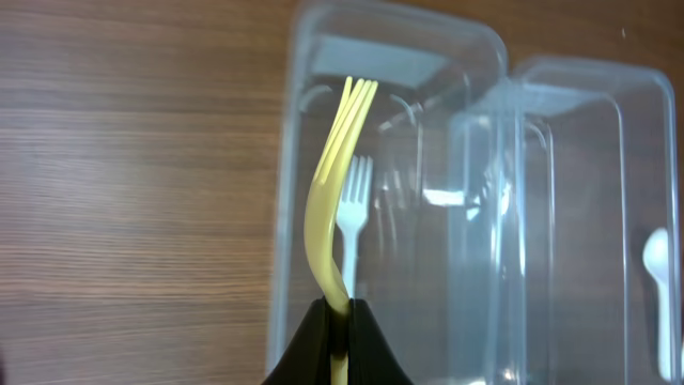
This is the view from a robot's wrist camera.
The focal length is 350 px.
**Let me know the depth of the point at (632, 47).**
The point at (632, 47) sits 14.4 in from the camera.

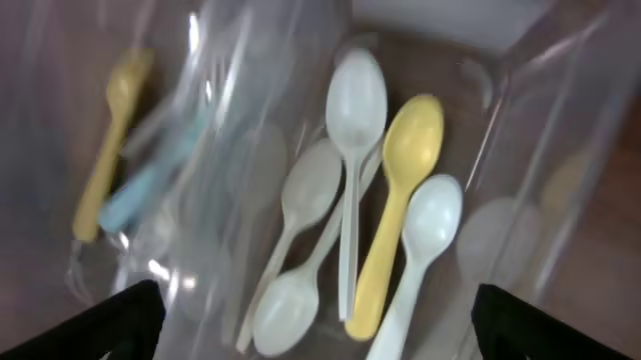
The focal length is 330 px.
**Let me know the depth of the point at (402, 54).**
The point at (402, 54) sits 8.3 in from the camera.

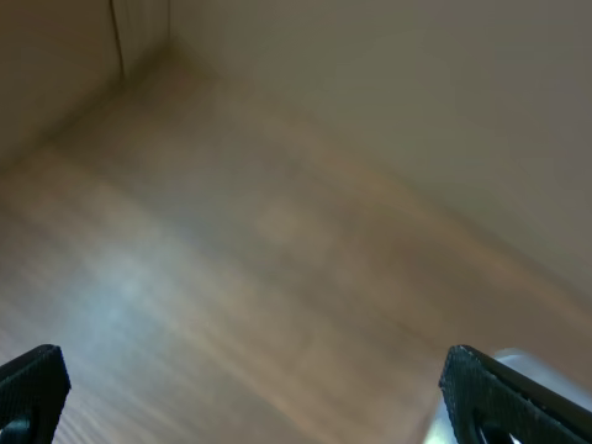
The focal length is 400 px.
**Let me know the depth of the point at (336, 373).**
The point at (336, 373) sits 19.9 in from the camera.

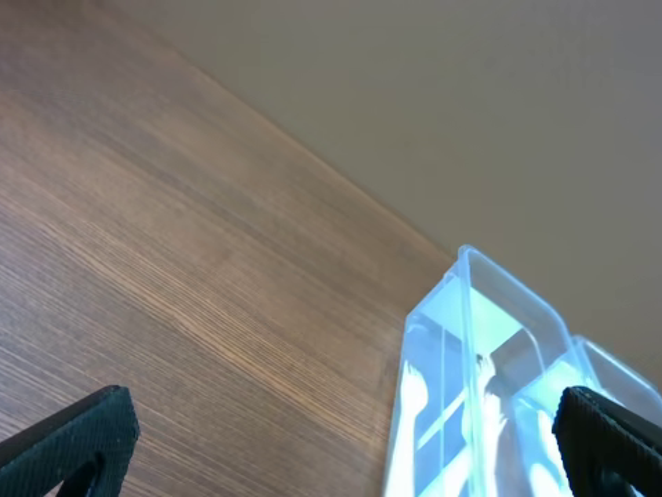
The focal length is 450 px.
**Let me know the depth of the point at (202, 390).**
The point at (202, 390) sits 10.8 in from the camera.

